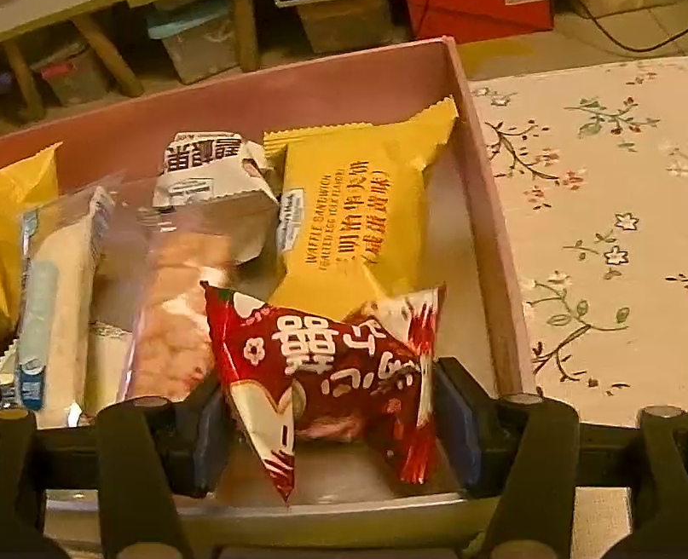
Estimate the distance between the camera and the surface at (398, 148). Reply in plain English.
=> I'd say 208 millimeters.
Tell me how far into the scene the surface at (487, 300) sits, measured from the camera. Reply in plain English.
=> 204 millimeters or so.
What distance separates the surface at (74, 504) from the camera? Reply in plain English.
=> I'd say 137 millimeters.
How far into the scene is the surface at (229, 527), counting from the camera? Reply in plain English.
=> Depth: 136 millimeters.
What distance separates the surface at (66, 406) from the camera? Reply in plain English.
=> 174 millimeters from the camera.
